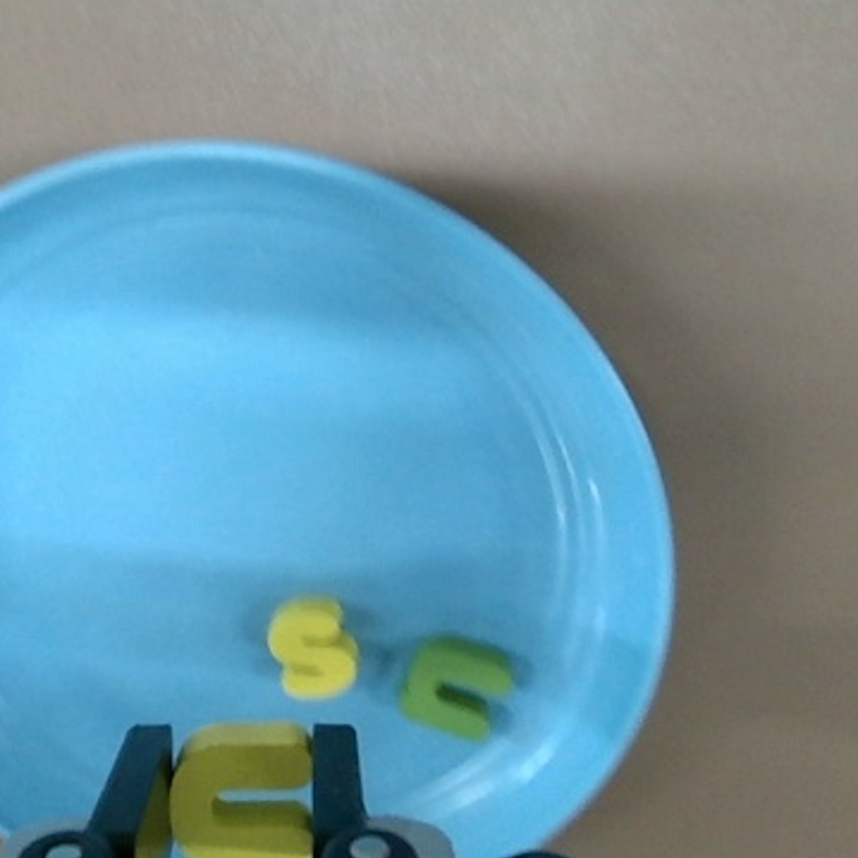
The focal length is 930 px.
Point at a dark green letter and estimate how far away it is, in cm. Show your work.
Position in the image: (455, 684)
Endpoints: (408, 668), (500, 701)
Size in pixels = √((500 − 408)² + (701 − 668)²) = 98 px
Actual size ≈ 2.5 cm
Distance from the camera = focal length × actual size ÷ size in pixels = 930 × 2.5 ÷ 98 = 23.7 cm
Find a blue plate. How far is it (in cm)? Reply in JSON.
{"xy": [123, 397], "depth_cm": 22.1}
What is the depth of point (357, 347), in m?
0.209
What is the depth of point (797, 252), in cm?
19.6
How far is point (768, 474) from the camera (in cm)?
21.2
